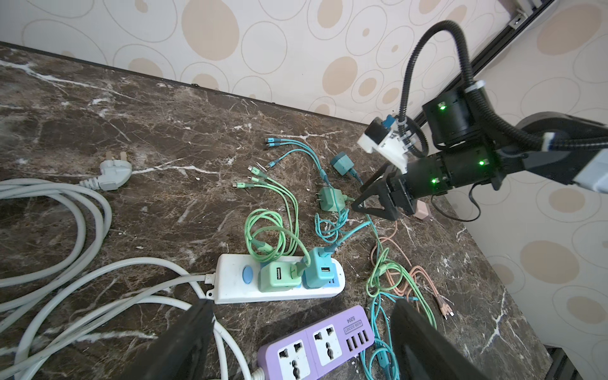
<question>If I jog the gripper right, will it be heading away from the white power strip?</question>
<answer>yes</answer>
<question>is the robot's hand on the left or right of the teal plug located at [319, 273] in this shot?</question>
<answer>left</answer>
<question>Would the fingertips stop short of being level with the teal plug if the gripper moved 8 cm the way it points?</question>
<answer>yes</answer>
